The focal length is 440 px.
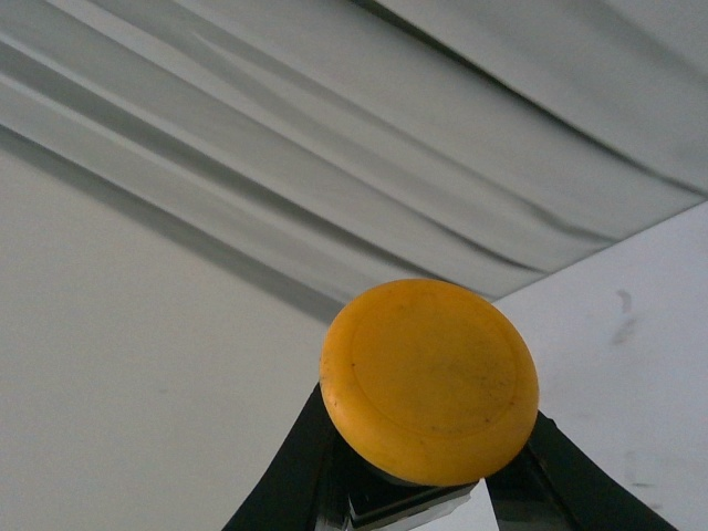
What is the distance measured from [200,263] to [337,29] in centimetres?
57.7

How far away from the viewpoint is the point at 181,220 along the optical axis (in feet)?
2.672

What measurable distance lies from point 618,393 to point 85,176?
0.890m

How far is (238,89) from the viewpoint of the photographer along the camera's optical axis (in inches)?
18.83

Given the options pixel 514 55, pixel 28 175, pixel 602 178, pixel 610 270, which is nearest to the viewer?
pixel 514 55

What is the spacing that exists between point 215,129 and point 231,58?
130 mm

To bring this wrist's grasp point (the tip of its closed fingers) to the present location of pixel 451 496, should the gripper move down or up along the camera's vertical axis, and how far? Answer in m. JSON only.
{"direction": "down", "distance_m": 0.019}

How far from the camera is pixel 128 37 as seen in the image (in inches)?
18.44

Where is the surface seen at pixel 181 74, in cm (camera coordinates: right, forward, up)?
(-19.3, 48.9, 22.0)

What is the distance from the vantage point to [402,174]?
511mm

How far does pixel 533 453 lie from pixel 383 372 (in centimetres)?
2.8

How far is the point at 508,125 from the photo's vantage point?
40.3 centimetres

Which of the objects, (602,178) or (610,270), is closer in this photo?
(602,178)

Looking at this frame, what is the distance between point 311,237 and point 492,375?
2.133ft

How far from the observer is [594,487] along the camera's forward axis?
0.065m

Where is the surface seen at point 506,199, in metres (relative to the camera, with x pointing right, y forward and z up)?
(0.171, 0.497, 0.081)

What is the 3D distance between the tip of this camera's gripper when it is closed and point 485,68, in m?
0.328

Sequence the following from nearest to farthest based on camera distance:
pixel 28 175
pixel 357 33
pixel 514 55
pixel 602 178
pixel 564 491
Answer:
pixel 564 491, pixel 514 55, pixel 357 33, pixel 602 178, pixel 28 175

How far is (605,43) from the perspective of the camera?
1.043 feet

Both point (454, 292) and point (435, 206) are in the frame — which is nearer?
point (454, 292)

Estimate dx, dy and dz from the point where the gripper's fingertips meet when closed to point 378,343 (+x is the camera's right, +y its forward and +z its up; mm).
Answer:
(-4, -29, 11)

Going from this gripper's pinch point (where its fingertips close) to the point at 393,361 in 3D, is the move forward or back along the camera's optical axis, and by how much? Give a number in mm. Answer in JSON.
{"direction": "back", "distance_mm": 30}

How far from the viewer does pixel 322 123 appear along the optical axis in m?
0.481

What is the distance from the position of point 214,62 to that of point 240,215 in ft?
0.989

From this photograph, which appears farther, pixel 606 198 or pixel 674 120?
pixel 606 198

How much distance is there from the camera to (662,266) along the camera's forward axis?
1.443 feet

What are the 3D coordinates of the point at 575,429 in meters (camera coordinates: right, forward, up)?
(0.225, 0.444, -0.161)
